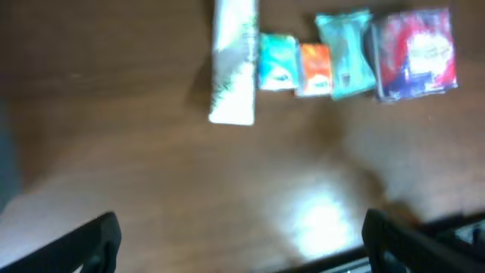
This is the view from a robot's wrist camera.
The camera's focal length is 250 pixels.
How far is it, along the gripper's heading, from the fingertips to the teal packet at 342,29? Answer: approximately 32 centimetres
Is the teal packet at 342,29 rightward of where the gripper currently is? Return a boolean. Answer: true
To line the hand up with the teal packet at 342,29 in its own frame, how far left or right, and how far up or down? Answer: right 15 centimetres, then up 6 centimetres
